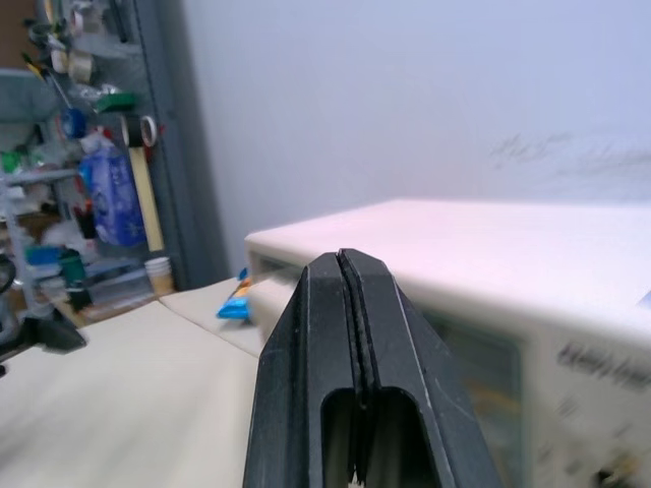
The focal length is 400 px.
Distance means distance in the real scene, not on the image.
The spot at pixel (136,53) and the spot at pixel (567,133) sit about 95.7 cm from each other.
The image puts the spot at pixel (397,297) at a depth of 7.4 cm.
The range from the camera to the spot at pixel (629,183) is 40.9 cm.
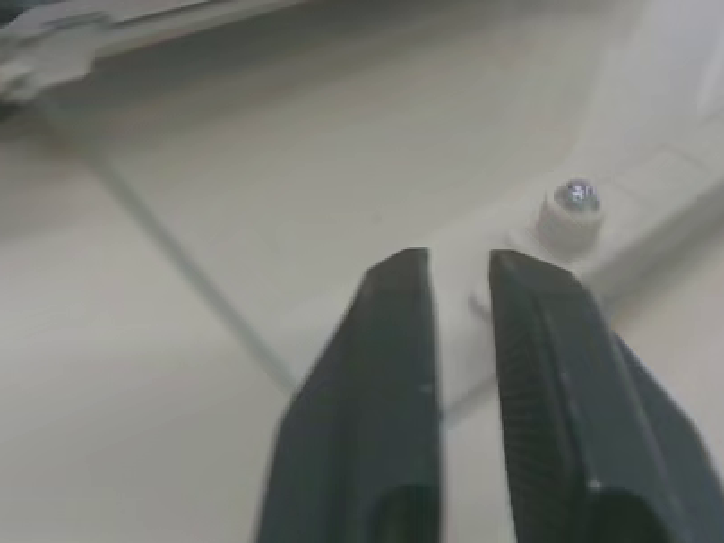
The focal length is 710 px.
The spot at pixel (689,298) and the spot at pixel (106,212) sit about 15.1 cm from each other.
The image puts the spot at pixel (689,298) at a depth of 17.2 cm.
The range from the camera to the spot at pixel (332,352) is 7.5 cm.
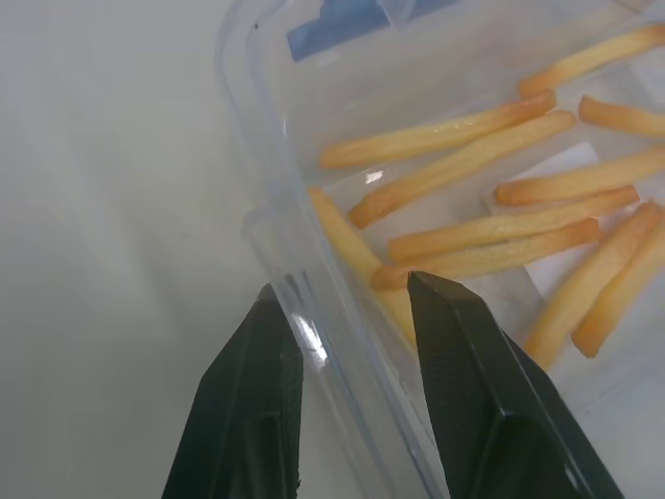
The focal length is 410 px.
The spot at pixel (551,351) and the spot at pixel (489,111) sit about 8.4 cm from each other.
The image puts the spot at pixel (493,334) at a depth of 6.9 cm.
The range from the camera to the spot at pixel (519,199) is 14.0 cm.
